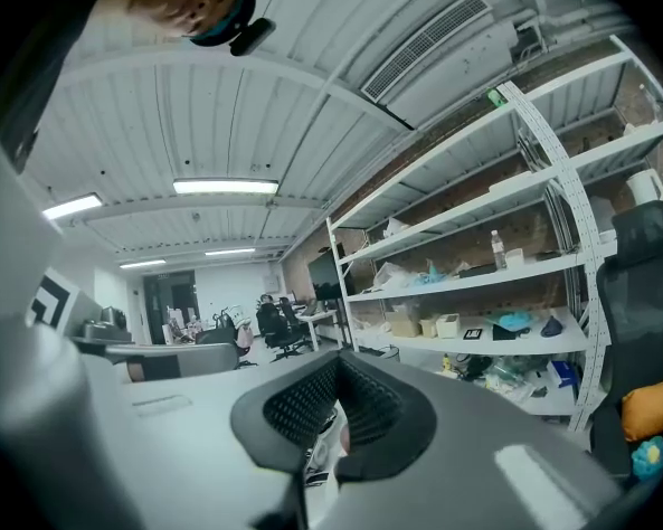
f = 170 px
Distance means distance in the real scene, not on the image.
**What is the Euclidean distance between the spot at (283, 160) and the spot at (211, 145)? Reply in plain English.**
Looks like 0.85 m.

**whats closer to the camera the spot at (283, 160) or the spot at (284, 206)
Reply in plain English.**
It's the spot at (283, 160).

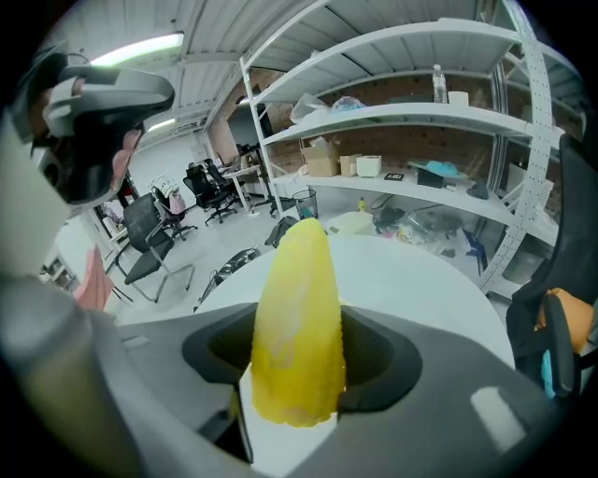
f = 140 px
**What is the Euclidean distance between the spot at (240, 216) and the spot at (271, 215)? Reply in plain English.**
Looks like 0.70 m.

**whats closer to the camera the spot at (179, 261) or the spot at (175, 234)
Reply in plain English.**
It's the spot at (179, 261).

